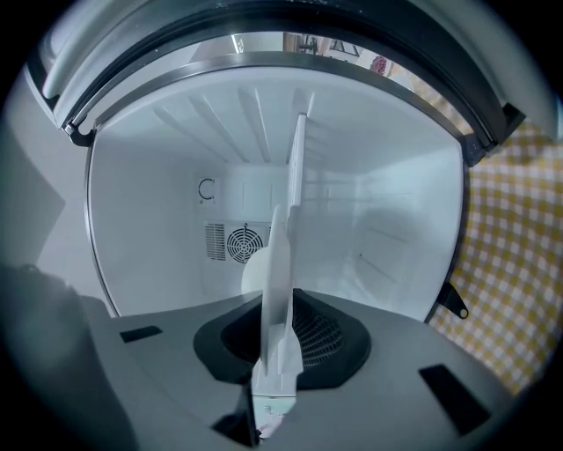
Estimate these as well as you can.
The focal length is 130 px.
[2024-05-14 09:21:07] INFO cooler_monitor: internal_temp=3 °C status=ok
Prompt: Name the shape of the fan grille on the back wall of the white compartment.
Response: Round

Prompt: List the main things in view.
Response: An open white compartment like a small fridge, a fan grille, a dial, a white divider, a yellow and white checkered cloth, and a grey and black gripper.

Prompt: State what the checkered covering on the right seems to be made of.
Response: Woven fabric

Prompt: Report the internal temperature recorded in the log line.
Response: The log line records an internal temperature of 3 °C.

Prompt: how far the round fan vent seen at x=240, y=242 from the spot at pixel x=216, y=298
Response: 182 mm.

